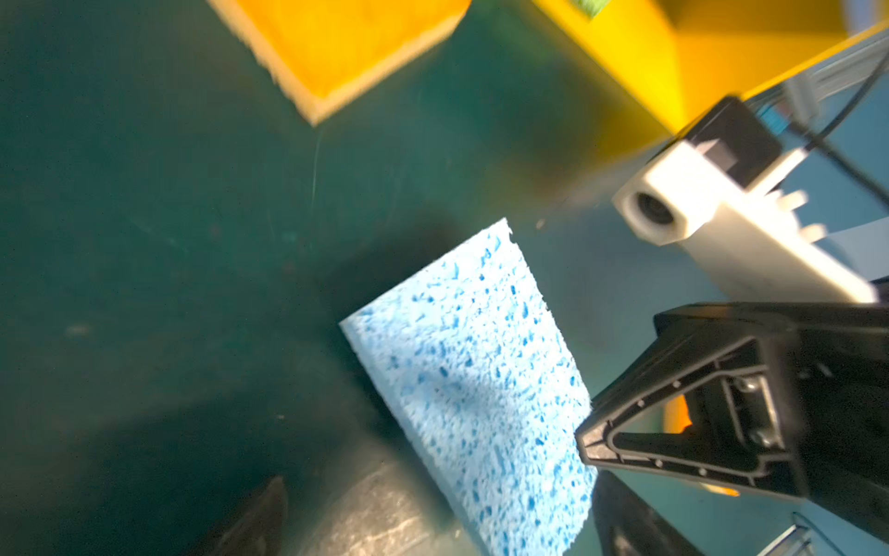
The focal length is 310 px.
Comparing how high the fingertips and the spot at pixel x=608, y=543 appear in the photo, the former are higher.
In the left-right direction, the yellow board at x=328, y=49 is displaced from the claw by 3.8 cm to the left.
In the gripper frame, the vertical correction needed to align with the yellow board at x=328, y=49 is 11.5 cm up.
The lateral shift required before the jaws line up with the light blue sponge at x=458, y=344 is 0.8 cm to the right.
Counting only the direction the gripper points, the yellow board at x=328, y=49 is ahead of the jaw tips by 8.0 cm.
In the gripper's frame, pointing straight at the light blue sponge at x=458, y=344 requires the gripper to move up.
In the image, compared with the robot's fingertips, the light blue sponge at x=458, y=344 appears higher.
